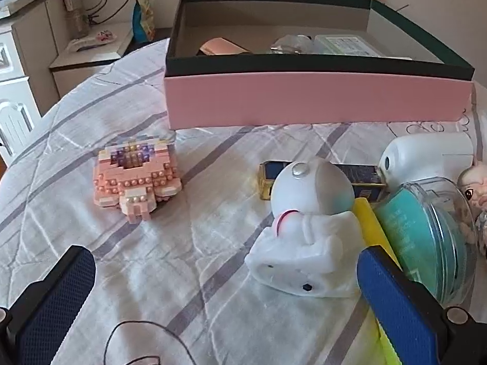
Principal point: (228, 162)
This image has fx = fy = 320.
Q1. Identify the pink block toy and give its position relative to the camera as x, y, z in m, using the axes x right, y down, z forward.
A1. (-0.050, 0.010, 0.172)

